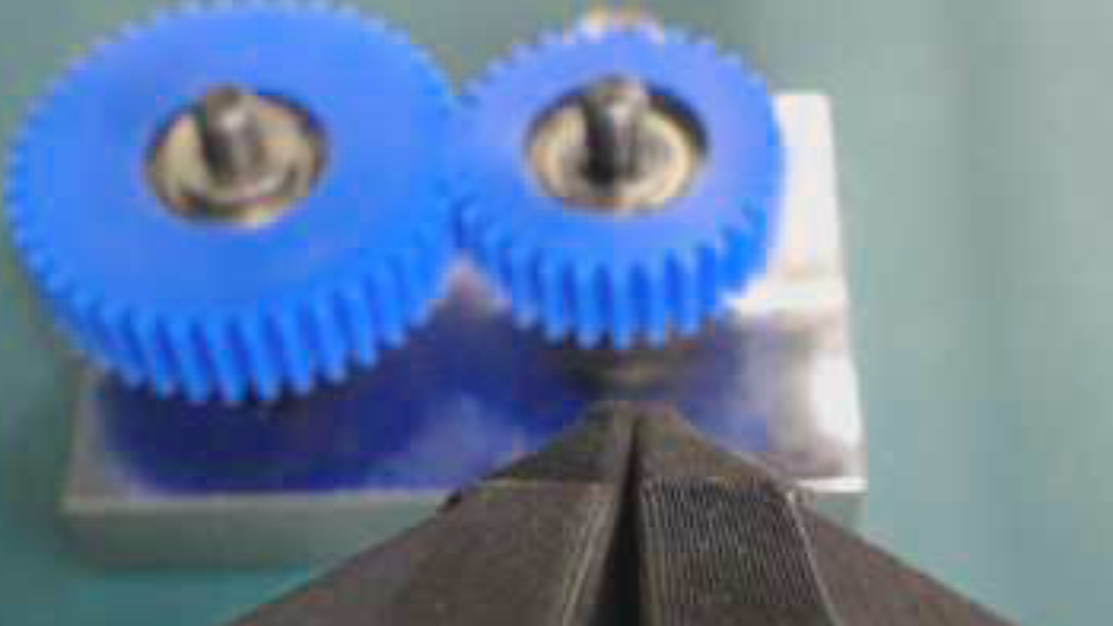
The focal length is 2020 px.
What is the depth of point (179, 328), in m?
0.340
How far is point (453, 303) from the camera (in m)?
0.403
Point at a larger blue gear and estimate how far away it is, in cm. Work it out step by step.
Position in the image: (201, 313)
Endpoints: (7, 200), (449, 200)
Size in pixels = 449 − 7 = 442 px
Actual size ≈ 7.8 cm
Depth = focal length × actual size ÷ size in pixels = 2020 × 7.8 ÷ 442 = 35.6 cm
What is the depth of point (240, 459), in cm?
38.1
